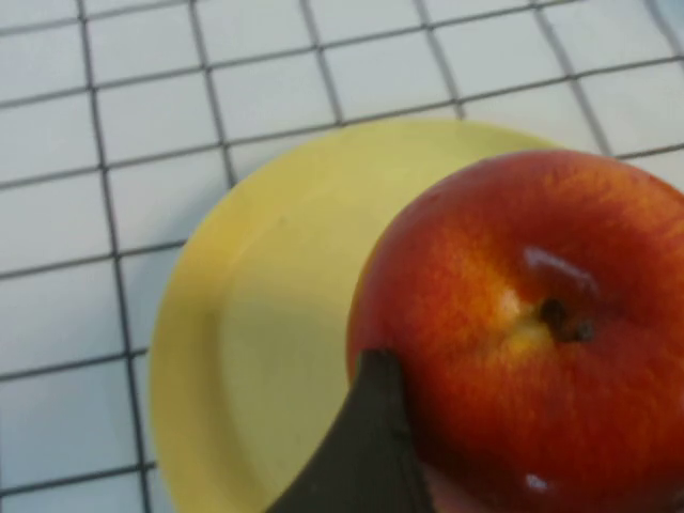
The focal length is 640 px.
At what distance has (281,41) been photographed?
28.4 centimetres

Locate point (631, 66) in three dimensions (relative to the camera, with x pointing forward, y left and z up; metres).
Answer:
(0.268, -0.120, 0.082)

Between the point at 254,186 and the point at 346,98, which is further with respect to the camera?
the point at 346,98

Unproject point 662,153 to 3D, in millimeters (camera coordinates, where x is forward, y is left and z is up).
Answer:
(252, -125, 43)

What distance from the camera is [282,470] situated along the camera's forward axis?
21.4 cm

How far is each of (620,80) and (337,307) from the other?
5.89 inches

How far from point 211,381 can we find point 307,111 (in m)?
0.118

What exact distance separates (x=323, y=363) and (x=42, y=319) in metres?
0.106

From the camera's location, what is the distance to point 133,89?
0.278 m

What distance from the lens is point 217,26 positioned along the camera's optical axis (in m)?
0.288

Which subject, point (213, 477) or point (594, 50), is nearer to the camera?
point (213, 477)

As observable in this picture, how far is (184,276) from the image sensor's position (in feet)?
0.746

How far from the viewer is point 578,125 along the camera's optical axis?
258 millimetres

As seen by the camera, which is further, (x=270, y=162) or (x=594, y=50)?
(x=594, y=50)

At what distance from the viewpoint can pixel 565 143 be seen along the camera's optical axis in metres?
0.255

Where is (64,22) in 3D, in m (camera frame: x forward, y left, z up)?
(0.292, 0.123, 0.109)

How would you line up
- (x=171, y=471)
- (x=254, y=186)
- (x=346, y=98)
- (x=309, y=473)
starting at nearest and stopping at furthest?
(x=309, y=473) → (x=171, y=471) → (x=254, y=186) → (x=346, y=98)

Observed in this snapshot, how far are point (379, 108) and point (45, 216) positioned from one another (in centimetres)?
14.1

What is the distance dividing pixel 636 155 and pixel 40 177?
0.236 meters

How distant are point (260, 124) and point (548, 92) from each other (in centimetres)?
11.9

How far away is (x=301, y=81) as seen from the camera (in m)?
0.275

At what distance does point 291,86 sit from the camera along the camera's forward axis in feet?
0.900

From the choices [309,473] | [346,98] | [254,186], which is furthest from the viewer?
[346,98]
